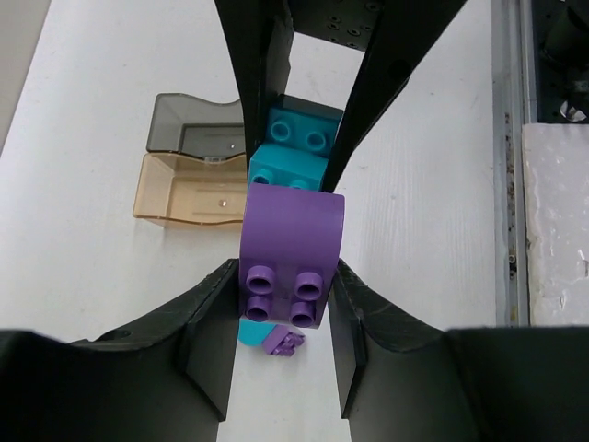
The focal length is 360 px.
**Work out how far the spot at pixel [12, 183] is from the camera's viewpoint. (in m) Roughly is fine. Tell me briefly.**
Depth: 0.52 m.

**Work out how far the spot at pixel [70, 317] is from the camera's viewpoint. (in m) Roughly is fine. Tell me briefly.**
Depth: 0.46 m.

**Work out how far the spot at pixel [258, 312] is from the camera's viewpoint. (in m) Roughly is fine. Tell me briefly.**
Depth: 0.13 m.

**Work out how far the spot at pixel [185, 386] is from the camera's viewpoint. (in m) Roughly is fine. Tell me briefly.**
Depth: 0.08 m.

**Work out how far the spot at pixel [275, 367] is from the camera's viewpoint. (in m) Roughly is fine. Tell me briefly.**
Depth: 0.41 m.

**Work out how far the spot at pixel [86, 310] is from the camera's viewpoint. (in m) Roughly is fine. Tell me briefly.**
Depth: 0.46 m.

